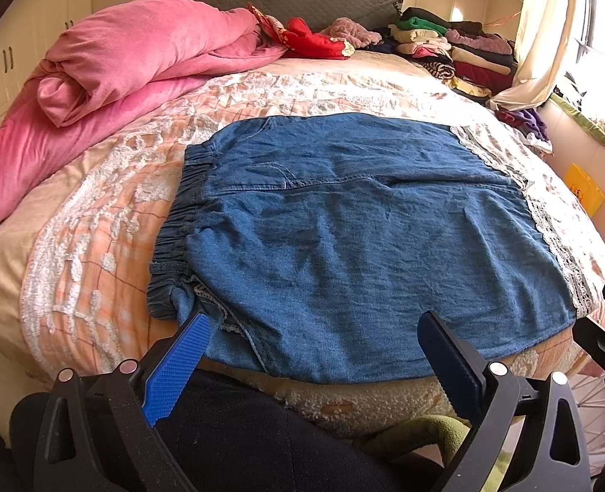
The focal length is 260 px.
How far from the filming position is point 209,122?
13.78 inches

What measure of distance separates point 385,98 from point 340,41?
703 millimetres

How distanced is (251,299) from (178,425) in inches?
3.91

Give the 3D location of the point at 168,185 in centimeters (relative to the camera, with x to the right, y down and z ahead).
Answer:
(-15.5, -6.9, 26.1)

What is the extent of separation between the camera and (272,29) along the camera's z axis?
85.3cm

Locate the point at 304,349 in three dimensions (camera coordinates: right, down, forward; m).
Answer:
(0.001, 0.070, 0.164)

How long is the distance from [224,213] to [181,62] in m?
0.539

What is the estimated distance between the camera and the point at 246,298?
167 mm

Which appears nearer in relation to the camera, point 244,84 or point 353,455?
point 353,455

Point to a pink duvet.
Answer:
(117, 75)

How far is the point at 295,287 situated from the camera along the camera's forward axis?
0.191 metres

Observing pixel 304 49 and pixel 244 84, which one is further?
pixel 304 49

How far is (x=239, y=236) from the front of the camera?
20.5 centimetres

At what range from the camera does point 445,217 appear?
23.4 centimetres

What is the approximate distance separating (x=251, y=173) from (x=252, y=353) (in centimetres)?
16.4

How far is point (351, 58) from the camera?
979mm

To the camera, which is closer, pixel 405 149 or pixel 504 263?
pixel 504 263

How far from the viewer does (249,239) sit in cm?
20.8
